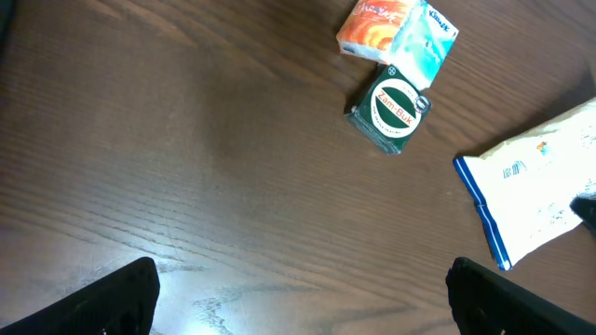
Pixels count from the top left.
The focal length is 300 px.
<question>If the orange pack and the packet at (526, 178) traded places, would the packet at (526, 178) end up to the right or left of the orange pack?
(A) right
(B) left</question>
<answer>B</answer>
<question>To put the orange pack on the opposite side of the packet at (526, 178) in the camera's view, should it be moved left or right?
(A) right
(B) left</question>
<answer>A</answer>
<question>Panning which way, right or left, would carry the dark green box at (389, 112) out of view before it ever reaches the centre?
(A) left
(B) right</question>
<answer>A</answer>
